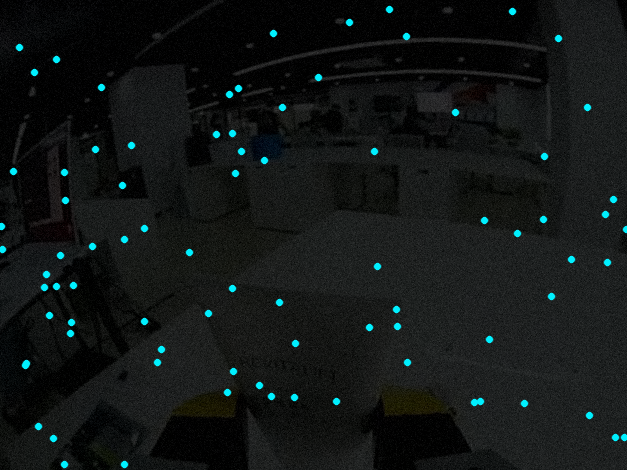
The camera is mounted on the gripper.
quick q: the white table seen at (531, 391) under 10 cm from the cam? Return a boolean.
False
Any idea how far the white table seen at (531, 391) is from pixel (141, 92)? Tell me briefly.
Roughly 502 cm in a straight line.
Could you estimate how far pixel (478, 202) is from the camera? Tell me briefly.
The camera is 357 cm from pixel (478, 202).
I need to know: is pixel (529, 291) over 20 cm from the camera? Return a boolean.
True
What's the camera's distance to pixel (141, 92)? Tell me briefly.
Pixel (141, 92) sits about 358 cm away.
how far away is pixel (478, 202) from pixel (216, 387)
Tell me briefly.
Around 404 cm.
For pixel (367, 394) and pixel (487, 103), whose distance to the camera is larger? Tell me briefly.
Probably pixel (487, 103).
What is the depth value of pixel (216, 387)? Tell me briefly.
Approximately 36 cm.
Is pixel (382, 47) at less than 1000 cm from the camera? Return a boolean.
True
